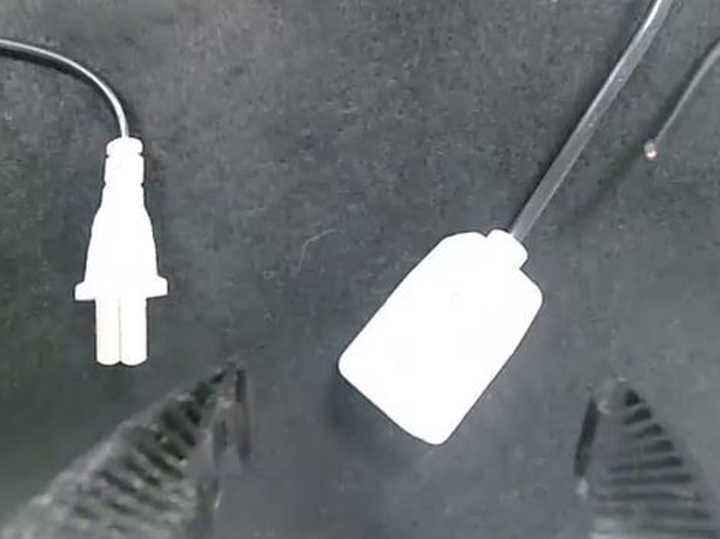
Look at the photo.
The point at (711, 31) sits 208 millimeters from the camera.
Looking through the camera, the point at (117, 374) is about 175 millimeters away.
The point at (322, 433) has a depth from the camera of 192 millimeters.
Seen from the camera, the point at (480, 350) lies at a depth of 181 millimeters.
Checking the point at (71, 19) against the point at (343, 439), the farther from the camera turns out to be the point at (343, 439).
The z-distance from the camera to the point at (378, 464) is 198 millimeters.
